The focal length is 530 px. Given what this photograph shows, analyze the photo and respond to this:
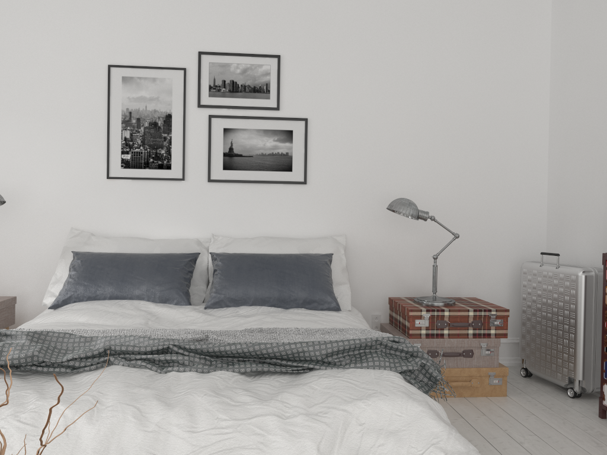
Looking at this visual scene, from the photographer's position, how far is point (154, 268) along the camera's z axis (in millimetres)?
3232

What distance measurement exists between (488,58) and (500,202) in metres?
1.10

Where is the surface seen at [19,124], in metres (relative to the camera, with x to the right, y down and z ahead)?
(-2.00, -0.73, 3.70)

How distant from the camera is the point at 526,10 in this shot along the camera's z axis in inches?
159

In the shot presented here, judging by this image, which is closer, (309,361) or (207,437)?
(207,437)

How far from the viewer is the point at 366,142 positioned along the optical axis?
3930mm

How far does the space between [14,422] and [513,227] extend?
3.55 metres

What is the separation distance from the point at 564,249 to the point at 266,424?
10.00 feet

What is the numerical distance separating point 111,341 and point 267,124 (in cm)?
217

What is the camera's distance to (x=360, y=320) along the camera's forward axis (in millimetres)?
3171

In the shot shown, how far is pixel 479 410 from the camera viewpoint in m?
3.06

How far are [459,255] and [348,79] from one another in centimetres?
157

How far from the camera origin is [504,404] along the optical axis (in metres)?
3.17

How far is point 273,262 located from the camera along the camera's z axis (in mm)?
3344

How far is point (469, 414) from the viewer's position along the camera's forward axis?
9.83 ft

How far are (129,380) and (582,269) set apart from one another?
2.76m

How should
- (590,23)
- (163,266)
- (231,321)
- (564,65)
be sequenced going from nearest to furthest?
(231,321) → (163,266) → (590,23) → (564,65)

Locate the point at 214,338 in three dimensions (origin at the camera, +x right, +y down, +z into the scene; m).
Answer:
(-0.38, 0.47, 2.23)

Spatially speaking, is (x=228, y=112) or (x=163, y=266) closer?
(x=163, y=266)

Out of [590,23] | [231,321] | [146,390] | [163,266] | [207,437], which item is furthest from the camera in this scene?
[590,23]

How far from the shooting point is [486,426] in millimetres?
2827

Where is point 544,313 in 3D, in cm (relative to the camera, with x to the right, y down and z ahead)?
(162, 58, 354)

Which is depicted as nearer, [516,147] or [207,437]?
[207,437]
